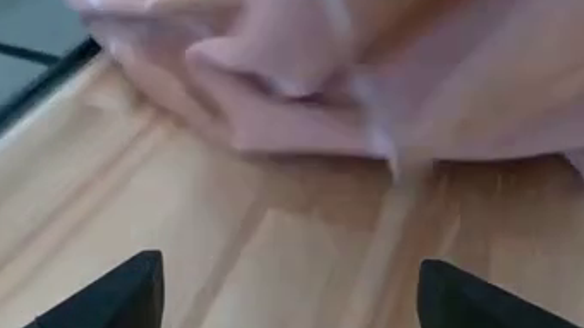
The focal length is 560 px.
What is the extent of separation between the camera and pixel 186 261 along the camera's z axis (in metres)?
0.210

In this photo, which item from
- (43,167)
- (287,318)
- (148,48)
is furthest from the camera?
(148,48)

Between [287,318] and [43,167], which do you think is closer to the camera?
[287,318]

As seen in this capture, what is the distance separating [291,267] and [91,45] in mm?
208

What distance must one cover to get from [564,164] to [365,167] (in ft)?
0.298

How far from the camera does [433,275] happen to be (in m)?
0.102

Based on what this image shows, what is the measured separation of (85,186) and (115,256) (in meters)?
0.046

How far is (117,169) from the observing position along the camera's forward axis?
249 mm

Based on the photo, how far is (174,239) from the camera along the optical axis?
0.219 meters

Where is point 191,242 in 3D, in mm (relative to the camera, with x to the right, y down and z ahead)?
(-40, 31, 217)

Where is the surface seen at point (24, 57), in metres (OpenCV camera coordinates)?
(-0.936, -0.373, 1.881)

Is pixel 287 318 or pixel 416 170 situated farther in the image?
pixel 416 170

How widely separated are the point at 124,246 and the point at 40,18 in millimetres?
2221

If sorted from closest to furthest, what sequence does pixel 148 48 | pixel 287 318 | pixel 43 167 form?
1. pixel 287 318
2. pixel 43 167
3. pixel 148 48

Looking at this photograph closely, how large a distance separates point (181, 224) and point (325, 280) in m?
0.063

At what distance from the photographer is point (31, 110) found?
0.282m

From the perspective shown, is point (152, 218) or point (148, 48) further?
point (148, 48)

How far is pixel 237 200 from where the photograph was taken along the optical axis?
0.780ft

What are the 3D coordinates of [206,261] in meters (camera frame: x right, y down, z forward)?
(-0.033, 0.038, 0.211)

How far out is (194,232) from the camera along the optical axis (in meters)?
0.222

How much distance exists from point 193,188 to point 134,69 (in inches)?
3.91

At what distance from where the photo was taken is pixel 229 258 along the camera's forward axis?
8.36 inches

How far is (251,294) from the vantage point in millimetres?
200
